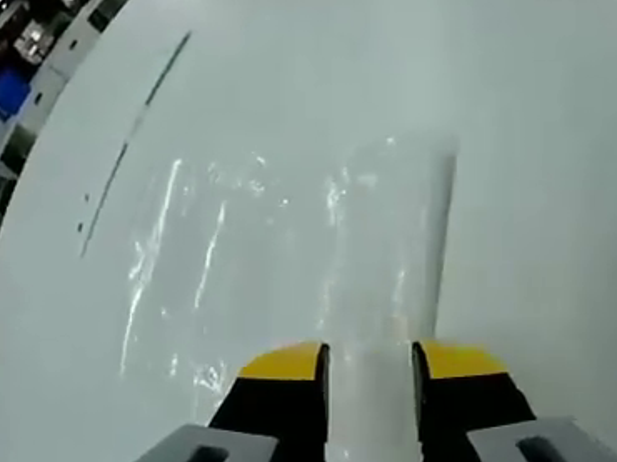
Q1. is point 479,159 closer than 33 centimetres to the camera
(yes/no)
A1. yes

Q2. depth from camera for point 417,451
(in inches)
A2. 4.9 inches

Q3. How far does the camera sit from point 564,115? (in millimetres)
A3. 137 millimetres

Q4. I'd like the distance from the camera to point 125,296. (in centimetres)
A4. 25.4 centimetres

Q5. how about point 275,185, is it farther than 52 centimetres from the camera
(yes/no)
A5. no

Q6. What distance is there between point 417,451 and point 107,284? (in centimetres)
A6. 26.9 centimetres

